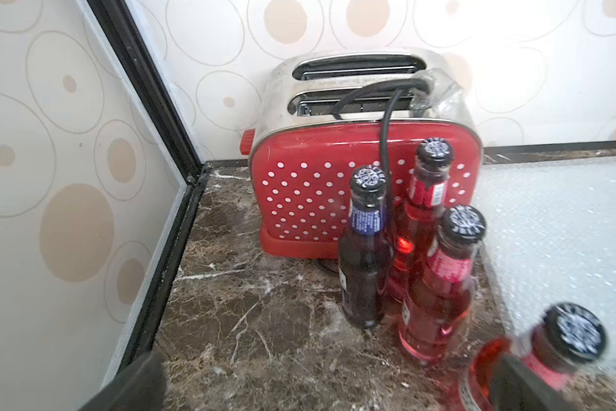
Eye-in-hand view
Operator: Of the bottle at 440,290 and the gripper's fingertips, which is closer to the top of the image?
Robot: The bottle at 440,290.
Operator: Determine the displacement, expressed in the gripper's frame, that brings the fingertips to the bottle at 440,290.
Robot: Right 0.085 m, down 0.088 m, forward 0.123 m.
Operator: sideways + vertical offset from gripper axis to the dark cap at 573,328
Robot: Right 0.123 m, down 0.045 m.
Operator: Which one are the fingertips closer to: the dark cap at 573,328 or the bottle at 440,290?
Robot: The dark cap.
